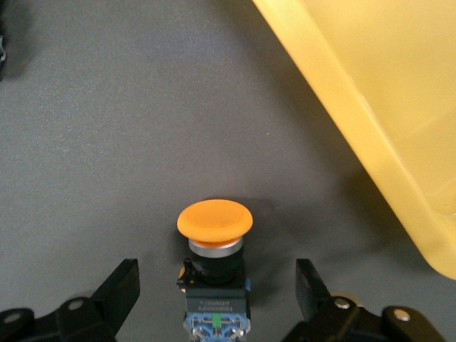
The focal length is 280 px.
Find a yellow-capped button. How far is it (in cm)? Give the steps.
Pixel: (211, 221)
Endpoints: (177, 221), (252, 221)
Span in pixels = 252 - 177 = 75 px
Actual span ≈ 3.8 cm
Distance from the camera = focal length * actual span / span in pixels = 280 * 3.8 / 75 = 14.2 cm
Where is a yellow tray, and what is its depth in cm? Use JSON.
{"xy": [375, 60], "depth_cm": 14.0}
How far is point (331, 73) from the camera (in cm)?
11.6
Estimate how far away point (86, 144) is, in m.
0.16
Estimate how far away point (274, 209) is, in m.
0.16
